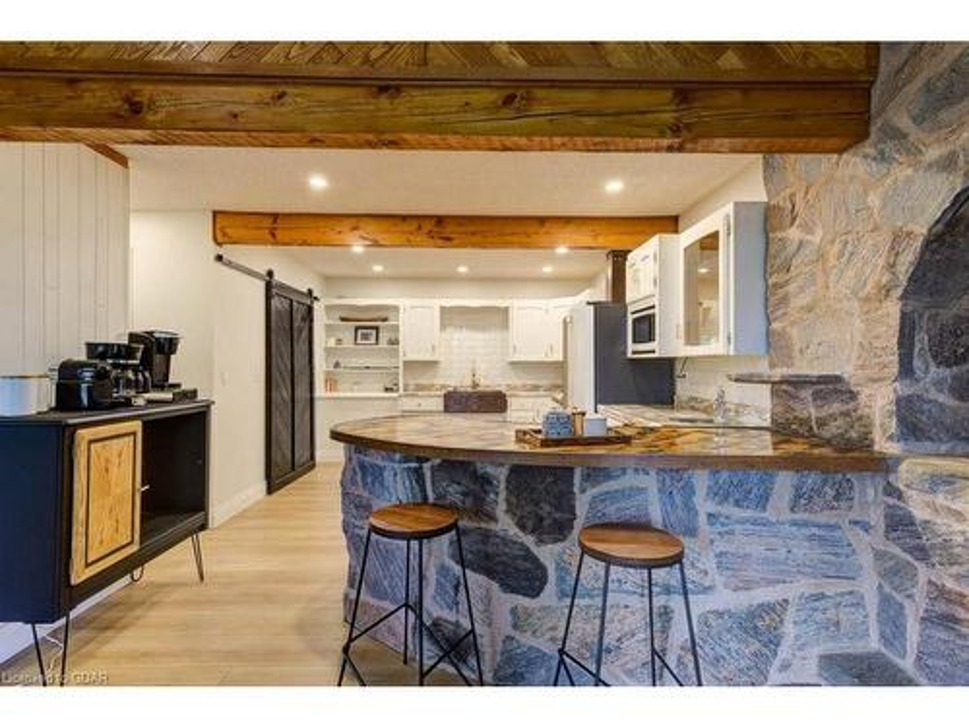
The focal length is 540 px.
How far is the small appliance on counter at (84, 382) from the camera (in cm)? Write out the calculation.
Opposite edges: (54, 385), (114, 385)
Actual size ≈ 27.2 cm
Size in pixels = 114 - 54 = 60 px
Distance = focal length · actual size / size in pixels = 540 · 27.2 / 60 = 244.8 cm
